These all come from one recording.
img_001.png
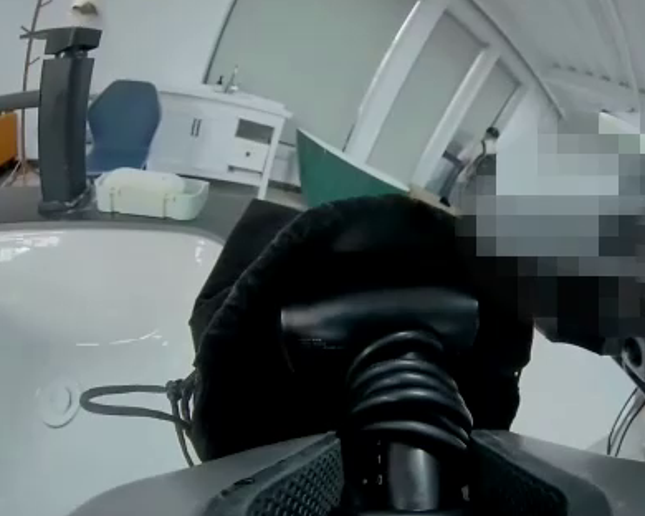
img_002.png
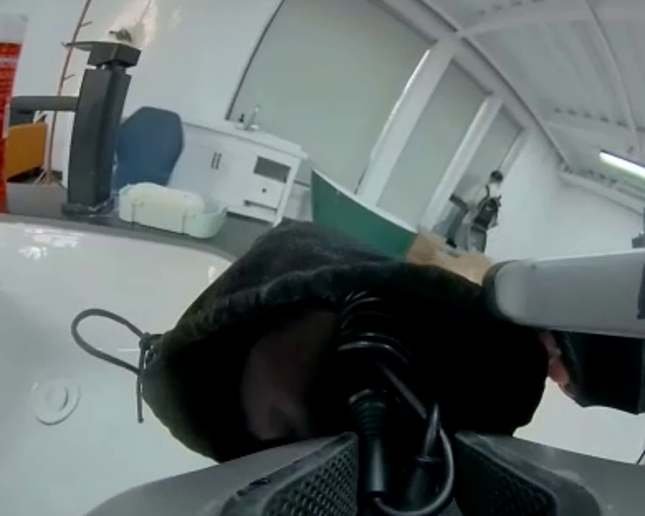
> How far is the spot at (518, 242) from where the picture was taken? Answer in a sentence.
From the look of it, the spot at (518, 242) is 358 centimetres from the camera.
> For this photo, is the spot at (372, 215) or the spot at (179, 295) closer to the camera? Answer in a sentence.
Measured from the camera, the closer of the spot at (372, 215) and the spot at (179, 295) is the spot at (179, 295).
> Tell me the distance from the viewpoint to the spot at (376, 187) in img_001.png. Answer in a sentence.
The spot at (376, 187) in img_001.png lies at roughly 243 centimetres from the camera.
